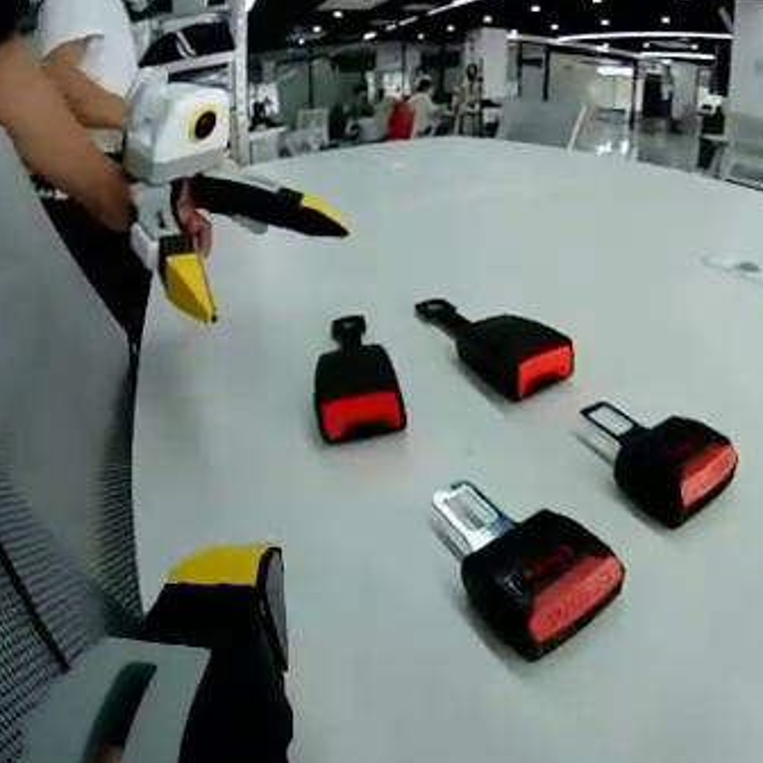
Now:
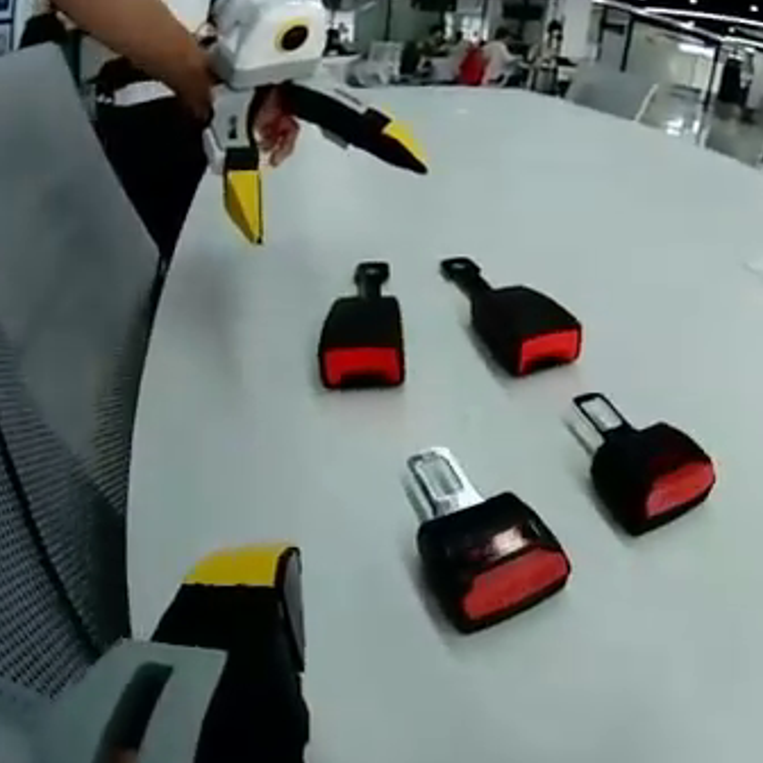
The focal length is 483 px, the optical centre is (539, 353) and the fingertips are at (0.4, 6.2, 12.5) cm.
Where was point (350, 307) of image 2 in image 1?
[337, 361]
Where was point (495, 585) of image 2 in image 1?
[557, 602]
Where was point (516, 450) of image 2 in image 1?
[533, 471]
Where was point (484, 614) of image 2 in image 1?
[551, 634]
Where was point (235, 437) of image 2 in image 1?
[243, 506]
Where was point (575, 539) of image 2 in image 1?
[619, 542]
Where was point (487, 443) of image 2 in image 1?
[502, 469]
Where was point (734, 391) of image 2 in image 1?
[729, 378]
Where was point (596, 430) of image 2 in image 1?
[610, 437]
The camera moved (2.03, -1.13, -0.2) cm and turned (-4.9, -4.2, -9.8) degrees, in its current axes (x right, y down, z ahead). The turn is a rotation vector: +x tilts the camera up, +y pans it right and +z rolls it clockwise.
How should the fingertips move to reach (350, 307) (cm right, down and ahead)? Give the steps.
Same point in image 1: (337, 361)
Lens distortion: small
With the camera's turn undone = (337, 361) rotated by (4.9, 4.2, 9.8) degrees = (381, 289)
Shift in x = 381 − 350 = 31 px
Pixels from centre = 381 − 539 = -158 px
Depth = (focal length × move right − pixels from centre × move ahead) ÷ shift = (483 × 2.03 − (-158) × (-0.2)) ÷ 31 = (980.49 − 31.6) ÷ 31 = 948.89 ÷ 31 = 30.6 cm
Right of the camera ≈ -12.7 cm
Down from the camera ≈ -3.1 cm
Offset = (right, down, depth) − fingertips = (-12.7, -3.1, 30.6) − (0.4, 6.2, 12.5) = (-13.1, -9.3, 18.1) cm
If I closed now, would that point be between the fingertips? no
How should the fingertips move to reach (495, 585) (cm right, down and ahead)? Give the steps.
Same point in image 1: (557, 602)
Lens distortion: large, but it has little effect on this depth
With the camera's turn undone = (557, 602) rotated by (4.9, 4.2, 9.8) degrees = (553, 555)
Shift in x = 553 − 495 = 58 px
Pixels from centre = 553 − 539 = 14 px
Depth = (focal length × move right − pixels from centre × move ahead) ÷ shift = (483 × 2.03 − 14 × (-0.2)) ÷ 58 = (980.49 − (-2.8)) ÷ 58 = 983.29 ÷ 58 = 17.0 cm
Right of the camera ≈ -1.7 cm
Down from the camera ≈ 9.0 cm
Offset = (right, down, depth) − fingertips = (-1.7, 9.0, 17.0) − (0.4, 6.2, 12.5) = (-2.1, 2.8, 4.5) cm
If I closed now, would that point be between the fingertips? no
